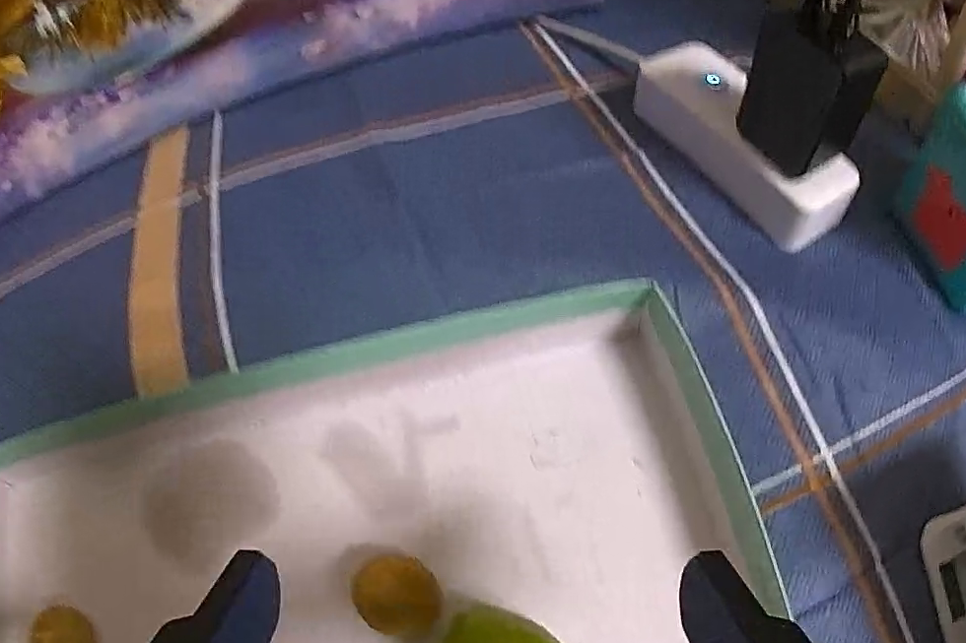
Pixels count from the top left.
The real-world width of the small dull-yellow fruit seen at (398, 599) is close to 2.7 cm.
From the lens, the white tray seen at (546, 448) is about 20.4 cm away.
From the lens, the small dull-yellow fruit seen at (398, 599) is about 16.7 cm away.
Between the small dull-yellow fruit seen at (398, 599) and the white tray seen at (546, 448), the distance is 7.2 cm.
